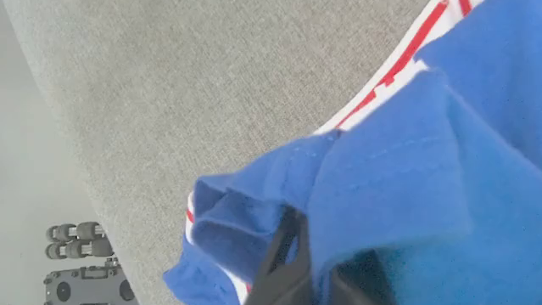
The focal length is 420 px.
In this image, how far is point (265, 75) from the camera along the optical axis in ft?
0.677

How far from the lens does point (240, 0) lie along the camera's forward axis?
0.716 ft

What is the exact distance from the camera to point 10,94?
50.61 inches

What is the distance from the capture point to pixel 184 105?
9.13 inches

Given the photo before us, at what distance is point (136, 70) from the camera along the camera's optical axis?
25.3cm

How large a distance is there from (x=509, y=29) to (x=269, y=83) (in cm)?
10.6

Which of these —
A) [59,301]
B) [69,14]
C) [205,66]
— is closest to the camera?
[205,66]

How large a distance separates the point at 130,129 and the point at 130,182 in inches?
1.23

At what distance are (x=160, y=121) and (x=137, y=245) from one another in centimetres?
7.3

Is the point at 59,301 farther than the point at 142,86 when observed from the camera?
Yes

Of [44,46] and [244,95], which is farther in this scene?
[44,46]

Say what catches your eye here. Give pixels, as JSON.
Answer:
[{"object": "garment", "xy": [526, 250]}]

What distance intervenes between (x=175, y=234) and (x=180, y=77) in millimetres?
85

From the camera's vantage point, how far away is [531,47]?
135mm

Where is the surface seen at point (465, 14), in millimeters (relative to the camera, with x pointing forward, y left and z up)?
(159, -76, 54)

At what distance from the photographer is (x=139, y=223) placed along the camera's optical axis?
24.6 cm

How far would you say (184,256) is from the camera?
8.14 inches

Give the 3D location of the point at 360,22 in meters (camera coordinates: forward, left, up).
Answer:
(0.185, -0.040, 0.057)
